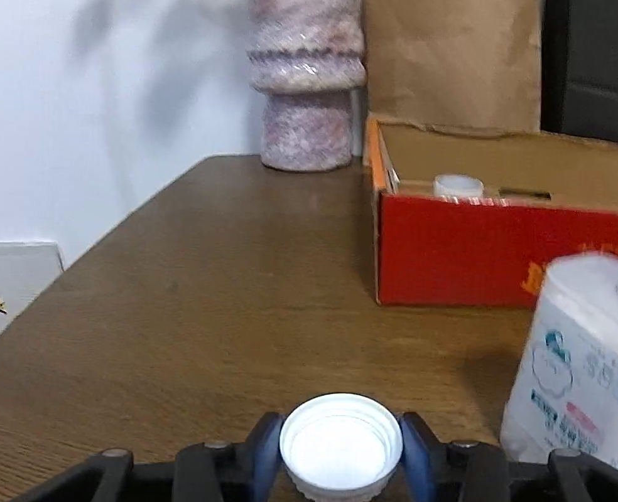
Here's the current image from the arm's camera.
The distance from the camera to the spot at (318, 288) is 0.297 m.
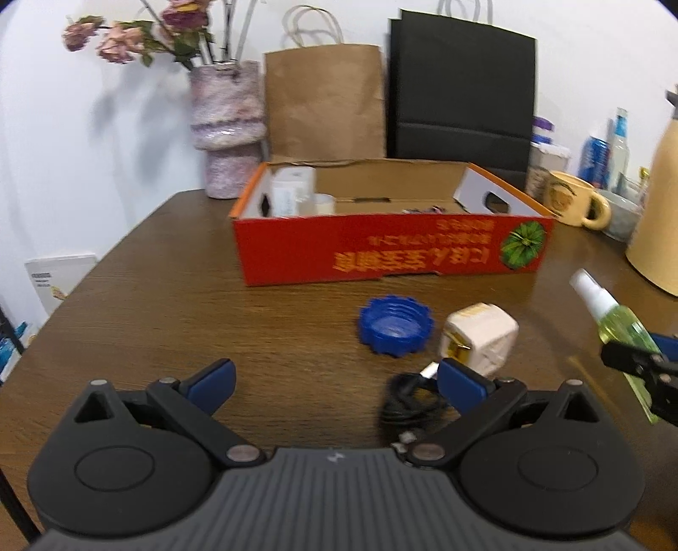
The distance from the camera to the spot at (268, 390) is 0.197 m.
